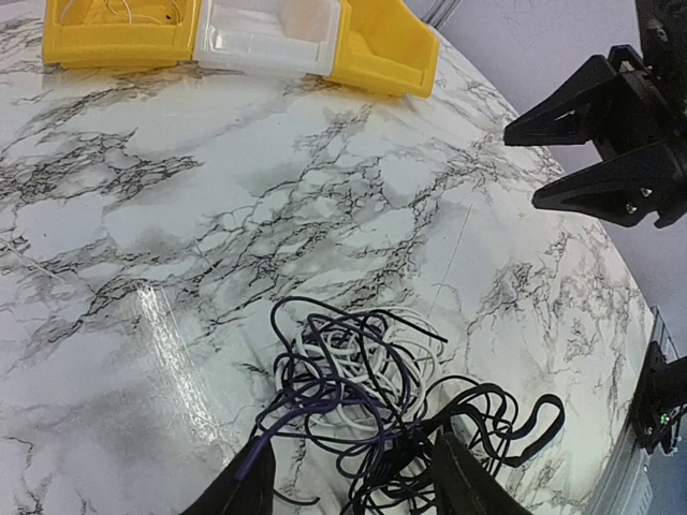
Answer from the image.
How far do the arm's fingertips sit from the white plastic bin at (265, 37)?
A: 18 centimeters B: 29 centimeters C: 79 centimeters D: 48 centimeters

B

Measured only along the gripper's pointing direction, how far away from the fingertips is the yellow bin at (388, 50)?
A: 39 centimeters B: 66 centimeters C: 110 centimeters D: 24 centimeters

A

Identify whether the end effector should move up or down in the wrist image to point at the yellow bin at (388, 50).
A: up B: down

A

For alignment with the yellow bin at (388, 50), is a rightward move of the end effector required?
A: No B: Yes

B

